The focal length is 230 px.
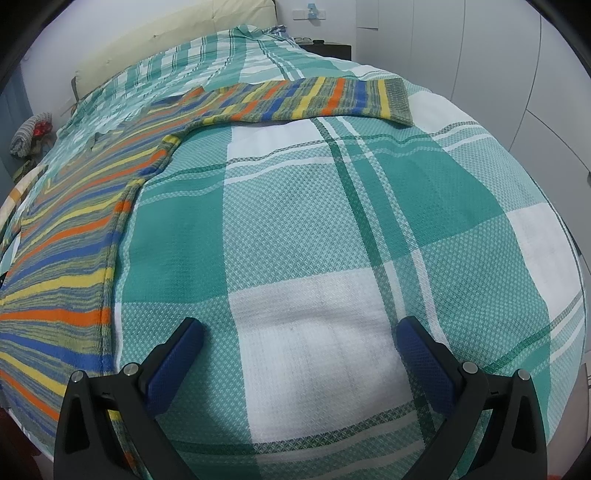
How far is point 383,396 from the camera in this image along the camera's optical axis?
7.7 cm

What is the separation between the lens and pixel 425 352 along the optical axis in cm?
6.9

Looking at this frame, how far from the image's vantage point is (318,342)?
0.090m

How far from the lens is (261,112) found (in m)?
0.195

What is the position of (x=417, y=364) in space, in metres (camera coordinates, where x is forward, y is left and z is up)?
(0.072, -0.047, -0.044)

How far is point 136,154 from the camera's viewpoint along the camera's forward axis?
19.3 centimetres

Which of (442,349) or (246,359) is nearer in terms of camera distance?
(442,349)

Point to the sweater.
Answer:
(62, 266)

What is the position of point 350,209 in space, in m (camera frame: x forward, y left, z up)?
(0.121, -0.029, 0.023)

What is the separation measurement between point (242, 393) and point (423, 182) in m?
0.147

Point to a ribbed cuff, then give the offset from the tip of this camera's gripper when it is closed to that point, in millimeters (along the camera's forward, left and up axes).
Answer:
(397, 99), offset (53, -105, 196)

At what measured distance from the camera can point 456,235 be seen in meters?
0.097

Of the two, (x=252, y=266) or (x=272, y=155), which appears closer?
(x=252, y=266)

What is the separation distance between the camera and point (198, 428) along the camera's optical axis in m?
0.071

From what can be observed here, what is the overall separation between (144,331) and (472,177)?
0.216 m

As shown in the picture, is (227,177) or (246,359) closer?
(246,359)

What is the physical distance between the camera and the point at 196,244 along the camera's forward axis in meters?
0.120

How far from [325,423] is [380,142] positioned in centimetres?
17.4

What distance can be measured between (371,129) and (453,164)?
70mm
